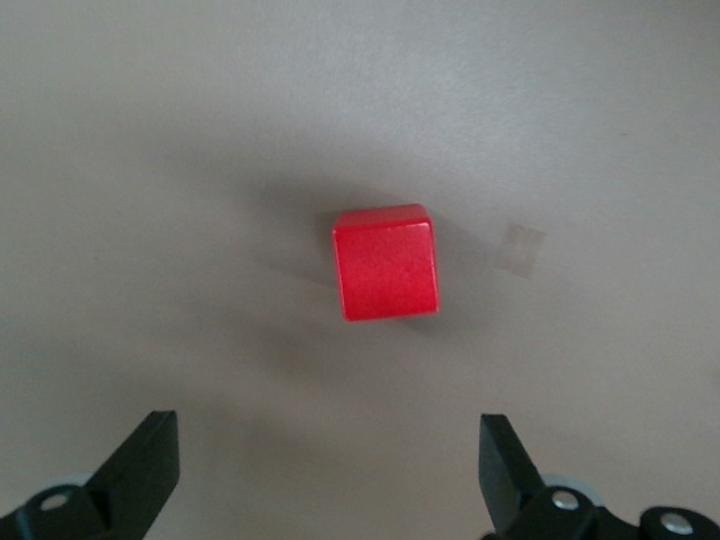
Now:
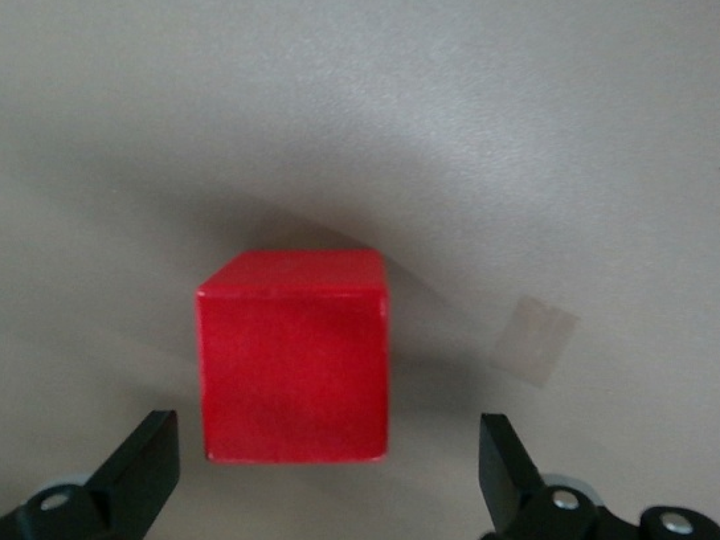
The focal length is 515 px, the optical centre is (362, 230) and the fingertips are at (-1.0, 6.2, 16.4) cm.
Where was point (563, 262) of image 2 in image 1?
[532, 200]
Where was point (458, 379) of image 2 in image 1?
[475, 277]
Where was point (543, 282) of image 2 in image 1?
[522, 214]
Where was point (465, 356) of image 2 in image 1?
[478, 263]
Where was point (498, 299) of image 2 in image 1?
[495, 227]
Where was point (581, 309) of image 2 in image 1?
[547, 228]
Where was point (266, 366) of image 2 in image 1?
[371, 268]
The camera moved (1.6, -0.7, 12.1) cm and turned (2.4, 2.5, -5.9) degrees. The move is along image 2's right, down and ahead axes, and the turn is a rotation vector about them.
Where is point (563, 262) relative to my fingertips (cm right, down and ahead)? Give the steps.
Match in image 1: (532, 200)
Lens distortion: small
With the camera's turn undone = (532, 200) rotated by (-2.4, -2.5, 5.9) degrees = (508, 238)
Disparity in x = 508 - 563 = -55 px
Pixels from centre = 508 - 362 = 146 px
Depth = (focal length * move right - pixels from centre * move ahead) / disparity = (515 * 1.6 - 146 * 12.1) / (-55) = (824 - 1766.6) / (-55) = -942.6 / (-55) = 17.1 cm
Right of the camera = (x - centre x) * depth / focal length = (563 - 362) * 17.1 / 515 = 6.7 cm
Down from the camera = (y - centre y) * depth / focal length = (262 - 230) * 17.1 / 515 = 1.1 cm
Offset = (right, down, depth) - fingertips = (6.7, 1.1, 17.1) - (-1.0, 6.2, 16.4) = (7.7, -5.1, 0.7) cm
Between the fingers? no
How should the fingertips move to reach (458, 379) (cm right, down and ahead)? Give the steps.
Match in image 1: (475, 277)
Lens distortion: small
With the camera's turn undone = (475, 277) rotated by (-2.4, -2.5, 5.9) degrees = (446, 309)
Disparity in y = 309 - 379 = -70 px
Pixels from centre = 309 - 230 = 79 px
Depth = (focal length * move down - pixels from centre * move ahead) / disparity = (515 * (-0.7) - 79 * 12.1) / (-70) = (-360.5 - 955.9) / (-70) = -1316.4 / (-70) = 18.8 cm
Right of the camera = (x - centre x) * depth / focal length = (458 - 362) * 18.8 / 515 = 3.5 cm
Down from the camera = (y - centre y) * depth / focal length = (379 - 230) * 18.8 / 515 = 5.4 cm
Offset = (right, down, depth) - fingertips = (3.5, 5.4, 18.8) - (-1.0, 6.2, 16.4) = (4.5, -0.8, 2.4) cm
Between the fingers? no
